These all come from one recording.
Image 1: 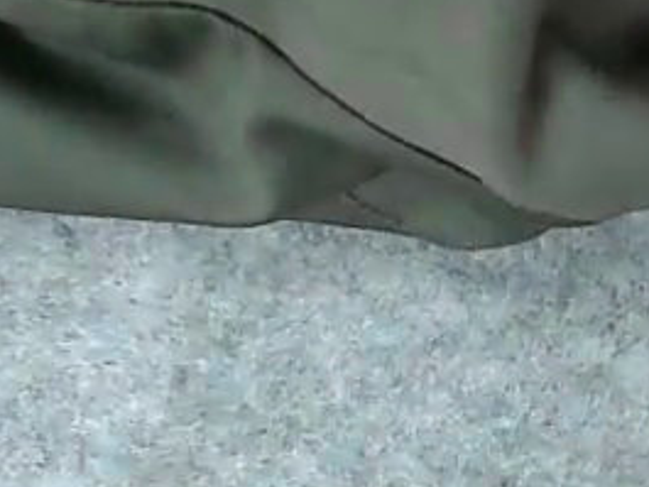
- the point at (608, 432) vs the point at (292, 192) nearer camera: The point at (292, 192).
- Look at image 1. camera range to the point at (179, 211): 17.6 centimetres.
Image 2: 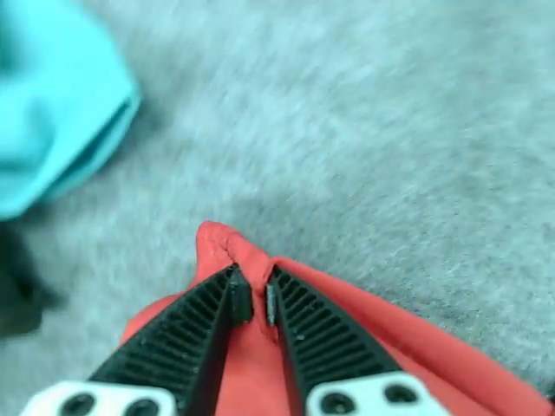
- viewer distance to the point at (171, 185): 15.2 centimetres.
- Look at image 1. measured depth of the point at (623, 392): 21.0 centimetres.
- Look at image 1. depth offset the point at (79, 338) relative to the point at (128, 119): 4.9 centimetres.
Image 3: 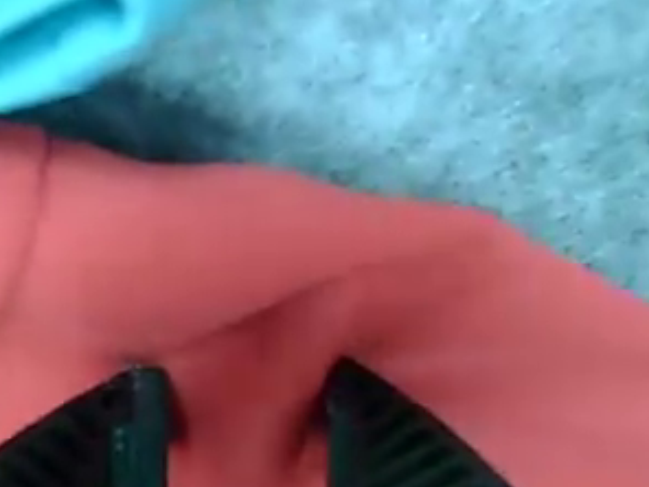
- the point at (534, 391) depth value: 12.7 centimetres.
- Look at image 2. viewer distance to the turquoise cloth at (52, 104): 13.5 centimetres.
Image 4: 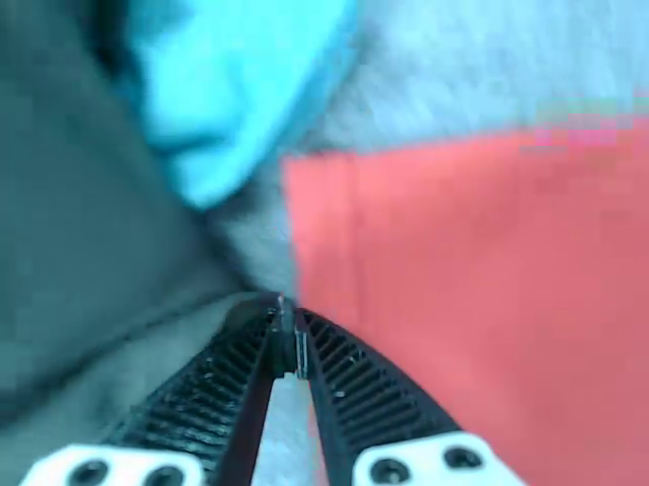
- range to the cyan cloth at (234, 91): 12.8 centimetres.
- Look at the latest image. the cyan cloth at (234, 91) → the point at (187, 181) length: 2.8 centimetres.
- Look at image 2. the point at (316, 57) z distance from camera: 15.0 centimetres.
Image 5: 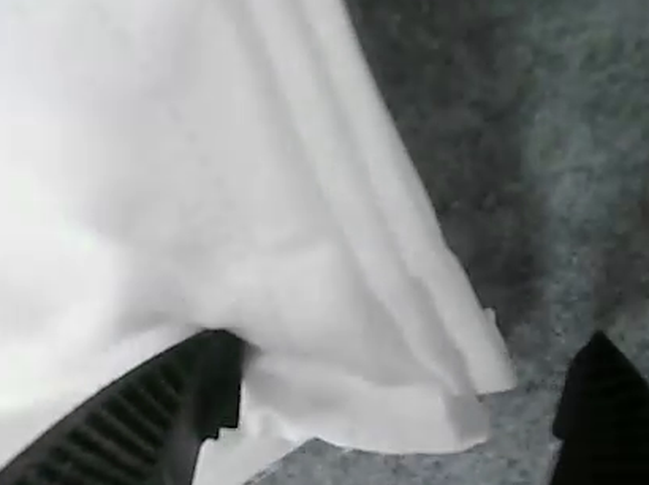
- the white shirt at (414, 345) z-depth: 12.1 centimetres.
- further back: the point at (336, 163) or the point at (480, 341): The point at (480, 341).
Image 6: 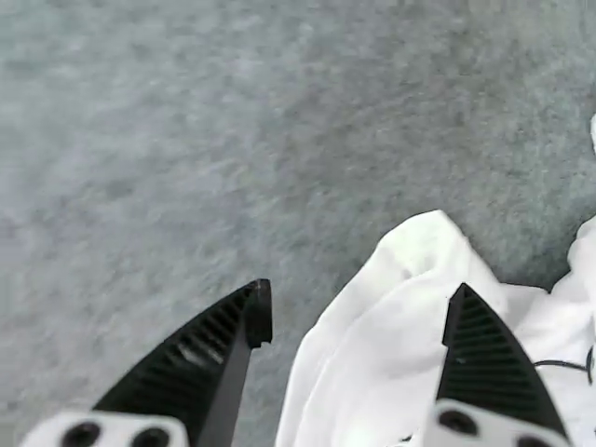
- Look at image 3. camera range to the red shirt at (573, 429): 12.9 centimetres.
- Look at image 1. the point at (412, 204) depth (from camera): 17.7 centimetres.
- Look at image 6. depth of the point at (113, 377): 18.6 centimetres.
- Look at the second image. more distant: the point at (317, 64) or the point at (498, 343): The point at (498, 343).
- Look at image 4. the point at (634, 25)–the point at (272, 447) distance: 16.7 centimetres.
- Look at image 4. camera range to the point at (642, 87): 13.4 centimetres.
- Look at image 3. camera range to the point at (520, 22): 10.6 centimetres.
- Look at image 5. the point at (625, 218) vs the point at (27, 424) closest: The point at (625, 218).
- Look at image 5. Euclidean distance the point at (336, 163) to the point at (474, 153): 1.9 centimetres.
